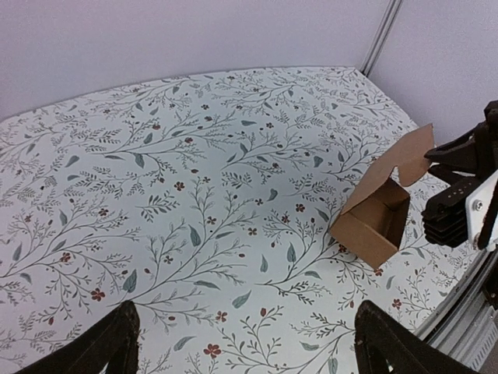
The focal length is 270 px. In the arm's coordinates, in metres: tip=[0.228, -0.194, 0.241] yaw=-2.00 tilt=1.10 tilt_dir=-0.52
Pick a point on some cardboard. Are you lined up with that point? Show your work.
Cardboard: at (372, 234)
Where the gripper would land if lowered straight down: (210, 345)
Offset right in the image ≈ 0.188 m
Offset up in the image ≈ 0.123 m
Image right, in the arm's axes = (cos(yaw), sin(yaw)) = (cos(-2.00), sin(-2.00)) = (-0.416, -0.909)
Image up, in the arm's axes = (-sin(yaw), cos(yaw)) = (0.909, -0.416)
Move = offset right * image right + offset up * image up = 0.188 * (-0.416, -0.909) + 0.123 * (0.909, -0.416) = (0.034, -0.222) m
New position = tip + move = (0.228, -0.194) + (0.034, -0.222) = (0.262, -0.416) m
Length of the move = sqrt(0.034^2 + (-0.222)^2) = 0.225 m
Lined up (within 0.02 m)? 0.225 >= 0.02, so no
